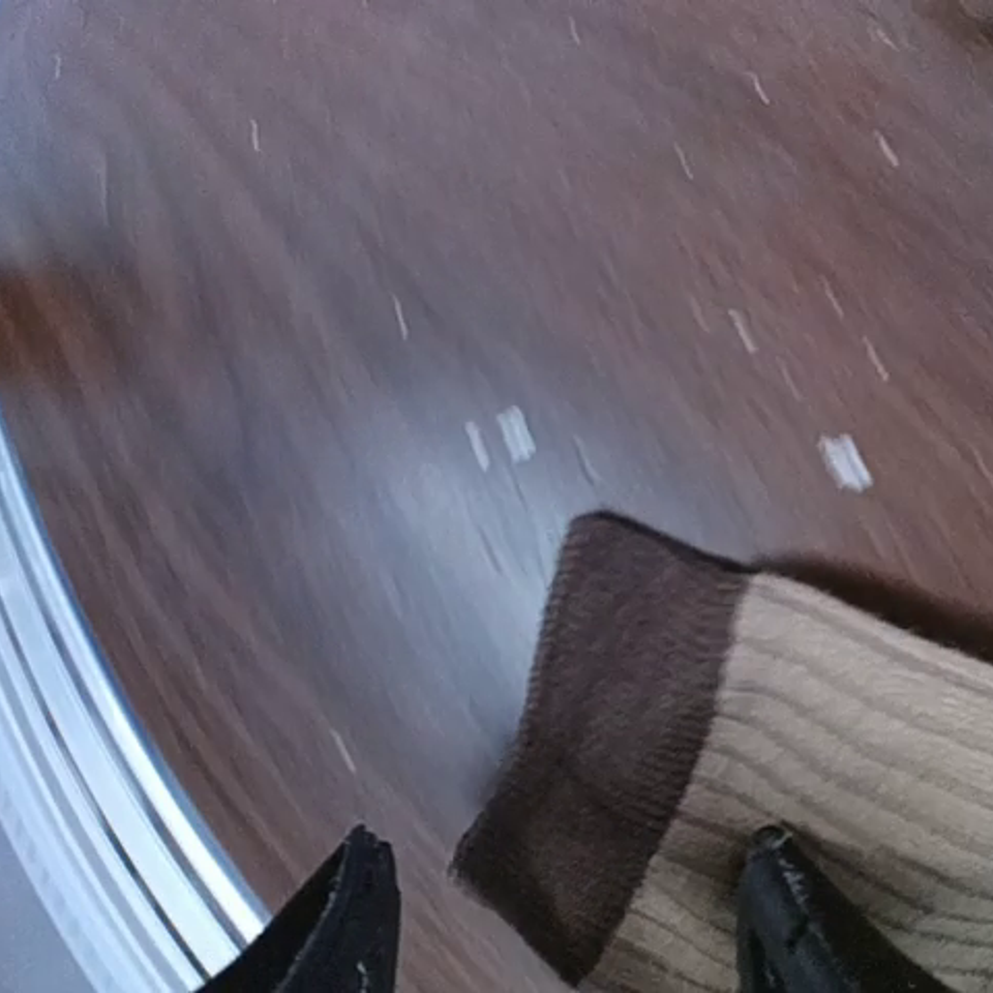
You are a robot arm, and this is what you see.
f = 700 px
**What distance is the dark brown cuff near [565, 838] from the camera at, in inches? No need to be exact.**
4 in.

